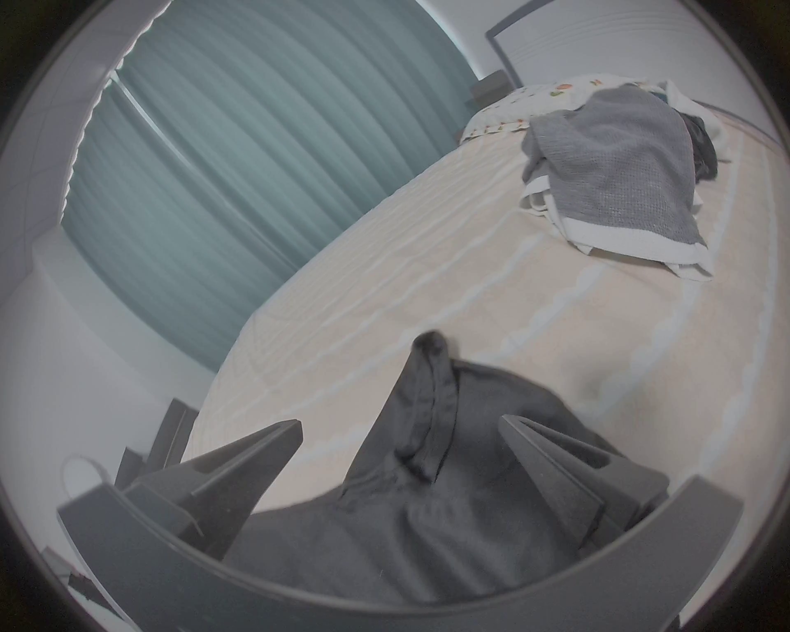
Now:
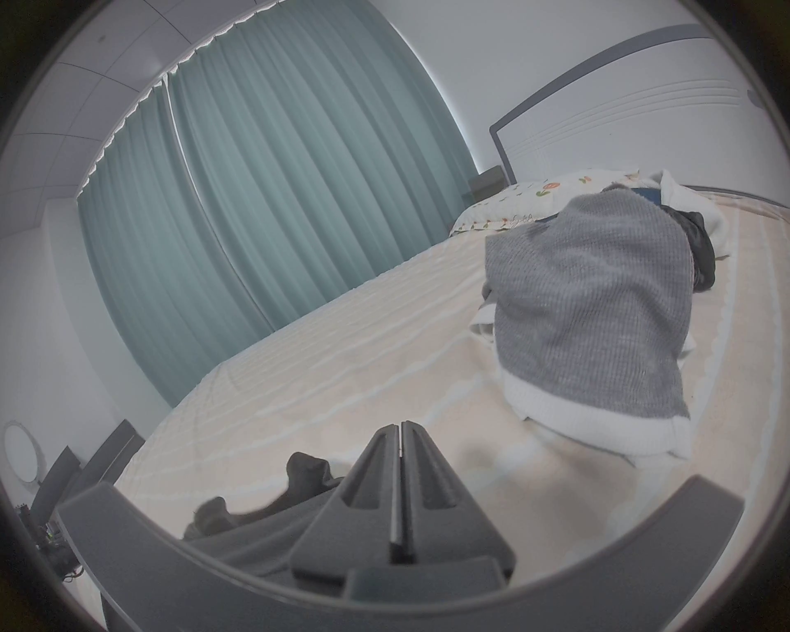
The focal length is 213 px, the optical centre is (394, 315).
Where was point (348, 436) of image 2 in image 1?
[436, 302]
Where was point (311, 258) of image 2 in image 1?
[319, 190]
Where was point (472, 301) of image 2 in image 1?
[511, 187]
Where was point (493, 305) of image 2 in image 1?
[541, 176]
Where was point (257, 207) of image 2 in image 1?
[251, 154]
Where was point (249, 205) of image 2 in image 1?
[242, 154]
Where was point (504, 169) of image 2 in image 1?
[507, 73]
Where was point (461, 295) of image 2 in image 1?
[498, 185]
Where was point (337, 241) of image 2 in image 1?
[342, 168]
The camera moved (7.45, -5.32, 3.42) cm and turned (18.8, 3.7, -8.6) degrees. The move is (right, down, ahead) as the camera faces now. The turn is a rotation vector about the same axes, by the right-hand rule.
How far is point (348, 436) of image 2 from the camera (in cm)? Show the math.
Match in image 1: (436, 302)
Lens distortion: too large to triangulate
Estimated depth ~ 19.7 cm
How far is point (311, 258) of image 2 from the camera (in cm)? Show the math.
Match in image 1: (319, 190)
Lens distortion: too large to triangulate
Estimated depth ~ 124.8 cm
